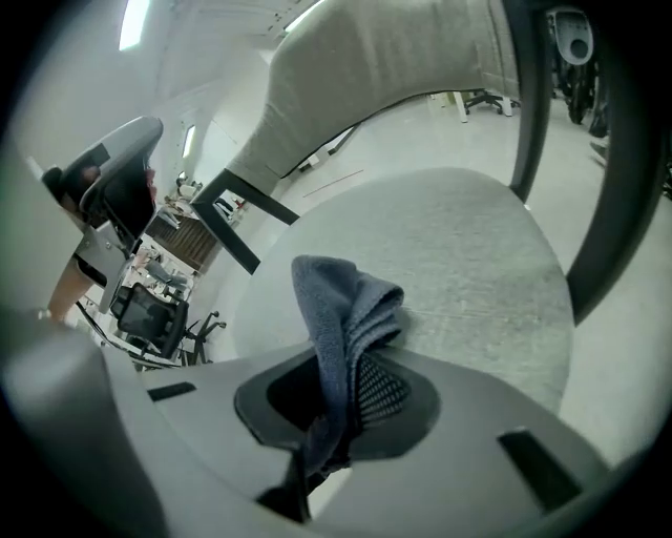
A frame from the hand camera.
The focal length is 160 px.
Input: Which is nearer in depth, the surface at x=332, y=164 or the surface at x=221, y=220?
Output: surface at x=221, y=220
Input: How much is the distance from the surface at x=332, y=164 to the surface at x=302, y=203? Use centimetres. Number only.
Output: 90.6
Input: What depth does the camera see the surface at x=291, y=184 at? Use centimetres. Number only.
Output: 287.3
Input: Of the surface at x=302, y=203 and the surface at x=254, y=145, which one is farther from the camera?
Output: surface at x=302, y=203
